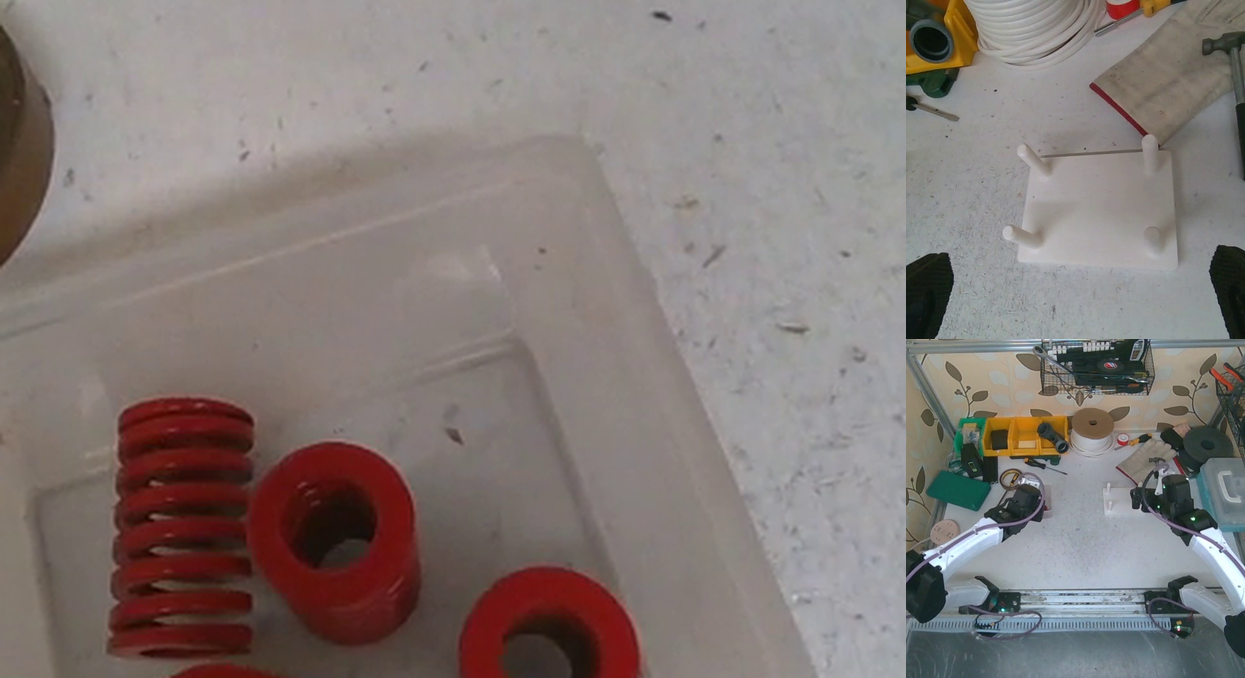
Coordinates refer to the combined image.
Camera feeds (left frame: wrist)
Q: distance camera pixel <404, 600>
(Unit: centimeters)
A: 18.7 cm
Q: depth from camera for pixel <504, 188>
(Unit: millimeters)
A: 257 mm
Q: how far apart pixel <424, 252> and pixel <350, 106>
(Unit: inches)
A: 1.9 in
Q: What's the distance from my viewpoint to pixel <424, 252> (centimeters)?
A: 25.0 cm
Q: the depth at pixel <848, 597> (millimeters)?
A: 215 mm
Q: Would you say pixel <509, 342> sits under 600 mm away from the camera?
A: yes
